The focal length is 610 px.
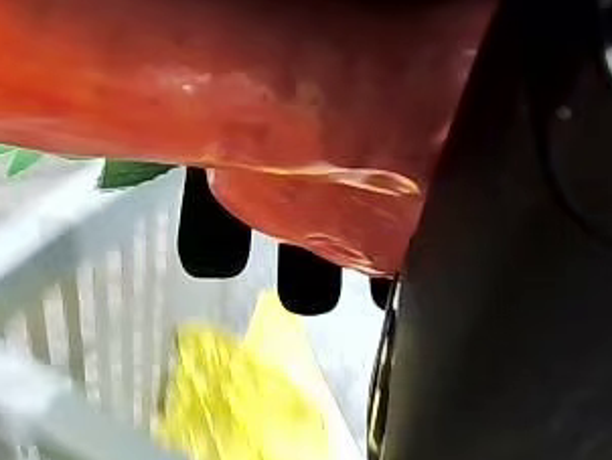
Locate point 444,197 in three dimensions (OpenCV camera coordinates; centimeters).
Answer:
(1.6, -0.4, 6.9)

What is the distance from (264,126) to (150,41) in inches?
0.69

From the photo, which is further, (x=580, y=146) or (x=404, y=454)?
(x=404, y=454)

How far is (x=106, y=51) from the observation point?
77 mm

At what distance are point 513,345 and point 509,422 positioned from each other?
13 millimetres

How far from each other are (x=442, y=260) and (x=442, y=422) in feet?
0.08

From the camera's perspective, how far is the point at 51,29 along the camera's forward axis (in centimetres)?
7.7

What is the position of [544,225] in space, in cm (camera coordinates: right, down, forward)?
(2.3, 0.0, 5.9)

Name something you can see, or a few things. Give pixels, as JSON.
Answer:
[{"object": "carrot", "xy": [5, 47]}]

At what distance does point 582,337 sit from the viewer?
0.211ft

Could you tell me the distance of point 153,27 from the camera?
0.248ft

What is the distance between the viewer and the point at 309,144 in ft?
0.26

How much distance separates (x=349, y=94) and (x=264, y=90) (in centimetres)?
1.1

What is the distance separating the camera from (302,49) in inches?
2.96

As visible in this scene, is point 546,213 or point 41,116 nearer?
point 546,213

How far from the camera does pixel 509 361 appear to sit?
2.78 inches

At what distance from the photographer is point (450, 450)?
84 mm
